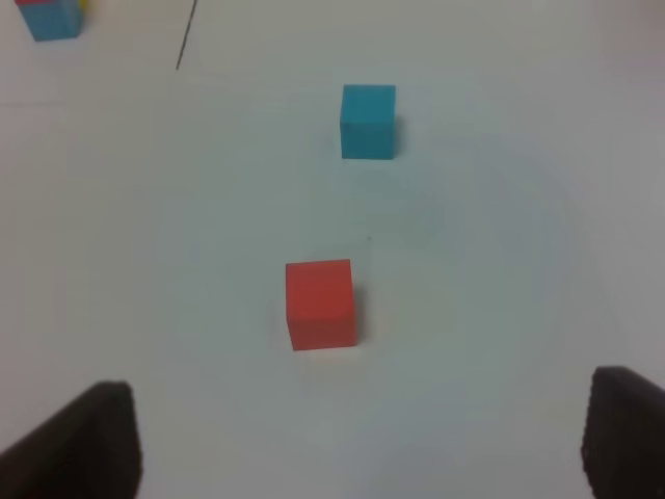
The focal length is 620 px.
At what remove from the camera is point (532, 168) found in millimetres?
470

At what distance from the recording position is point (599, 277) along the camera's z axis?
409 millimetres

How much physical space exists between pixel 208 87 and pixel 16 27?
9.30 inches

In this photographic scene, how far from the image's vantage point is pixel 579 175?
1.518 ft

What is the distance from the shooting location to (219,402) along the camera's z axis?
0.374 metres

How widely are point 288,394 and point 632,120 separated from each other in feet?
1.124

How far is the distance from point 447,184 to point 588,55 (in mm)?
196

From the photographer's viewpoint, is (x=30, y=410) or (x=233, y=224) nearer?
(x=30, y=410)

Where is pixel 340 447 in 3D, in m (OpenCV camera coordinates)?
(0.006, 0.109, 0.353)

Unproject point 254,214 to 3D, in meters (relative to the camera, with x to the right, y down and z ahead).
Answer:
(-0.056, -0.029, 0.462)

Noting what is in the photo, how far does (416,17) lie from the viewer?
1.961 feet

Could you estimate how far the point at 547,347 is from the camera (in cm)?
38.1

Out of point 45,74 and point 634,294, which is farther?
point 45,74

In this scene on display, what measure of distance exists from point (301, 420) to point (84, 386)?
0.449 ft

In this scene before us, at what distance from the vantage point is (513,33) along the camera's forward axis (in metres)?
0.572

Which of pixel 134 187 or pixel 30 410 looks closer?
pixel 30 410

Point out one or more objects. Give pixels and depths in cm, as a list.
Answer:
- red cube [320,304]: 36.5 cm
- cyan-blue cube [369,122]: 45.7 cm
- template [51,19]: 58.8 cm

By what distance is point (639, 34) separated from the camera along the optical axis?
1.830ft
